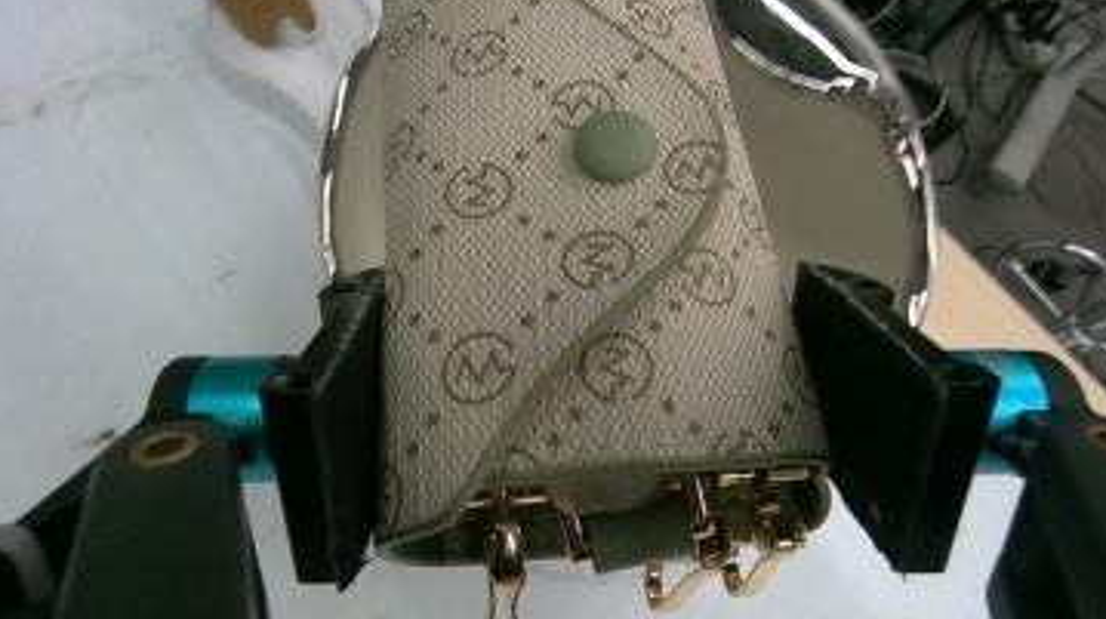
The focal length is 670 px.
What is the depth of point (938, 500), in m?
0.075
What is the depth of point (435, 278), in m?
0.091
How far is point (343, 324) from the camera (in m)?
0.084
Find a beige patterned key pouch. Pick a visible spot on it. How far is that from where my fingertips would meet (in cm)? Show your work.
Where the fingertips would meet: at (597, 389), depth ≈ 11.2 cm
Beige patterned key pouch: at (596, 374), depth ≈ 8.5 cm
Forward = object depth - fingertip depth = 8.5 - 11.2 = -2.7 cm
Right of the fingertips ≈ -0.2 cm
Down from the fingertips ≈ -0.4 cm
Distance = √(forward² + right² + down²) = √((-2.7)² + (-0.2)² + (-0.4)²) = 2.7 cm
